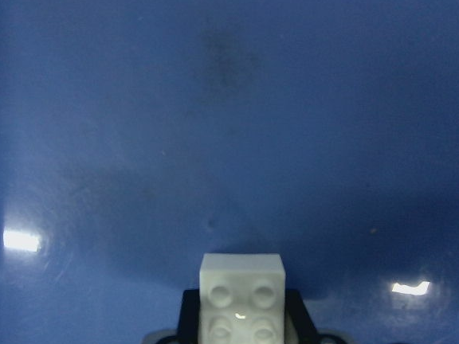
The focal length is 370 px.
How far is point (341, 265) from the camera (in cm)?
15.7
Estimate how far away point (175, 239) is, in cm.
16.4
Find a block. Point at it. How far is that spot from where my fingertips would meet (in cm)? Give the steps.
Where the fingertips would meet: pixel (244, 309), depth ≈ 16.0 cm
Block: pixel (241, 286), depth ≈ 13.8 cm
Forward = object depth - fingertip depth = 13.8 - 16.0 = -2.2 cm
Right of the fingertips ≈ -0.3 cm
Down from the fingertips ≈ -1.6 cm
Straight-line distance = sqrt(forward^2 + right^2 + down^2) = sqrt((-2.2)^2 + (-0.3)^2 + (-1.6)^2) = 2.7 cm
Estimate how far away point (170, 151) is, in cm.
15.9
